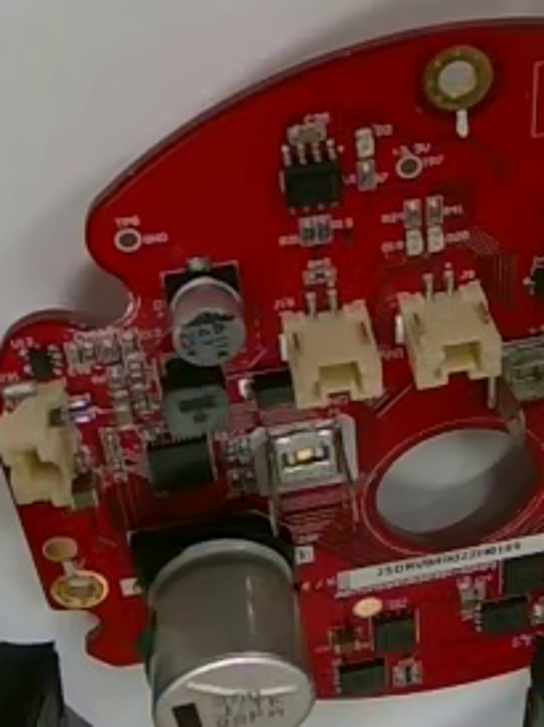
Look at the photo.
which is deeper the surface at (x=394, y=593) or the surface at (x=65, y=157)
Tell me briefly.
The surface at (x=394, y=593), by depth.
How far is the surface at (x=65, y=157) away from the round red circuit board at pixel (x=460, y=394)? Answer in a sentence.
It's about 4.6 centimetres.
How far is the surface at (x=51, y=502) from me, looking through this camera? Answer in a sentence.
It's roughly 11.0 centimetres from the lens.
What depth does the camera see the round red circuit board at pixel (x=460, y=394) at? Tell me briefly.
Depth: 10.8 centimetres.
